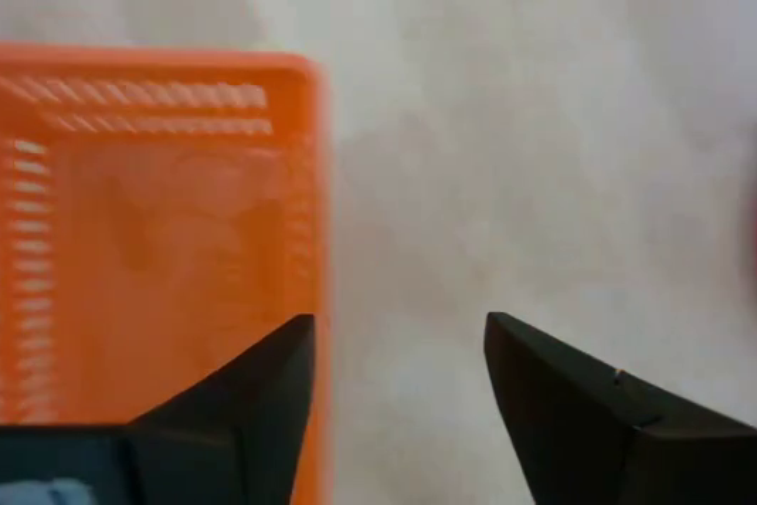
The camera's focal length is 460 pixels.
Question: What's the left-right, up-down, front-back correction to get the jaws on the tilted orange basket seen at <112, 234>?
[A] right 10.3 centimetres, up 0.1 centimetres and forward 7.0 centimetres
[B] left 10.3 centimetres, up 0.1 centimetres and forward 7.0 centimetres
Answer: [B]

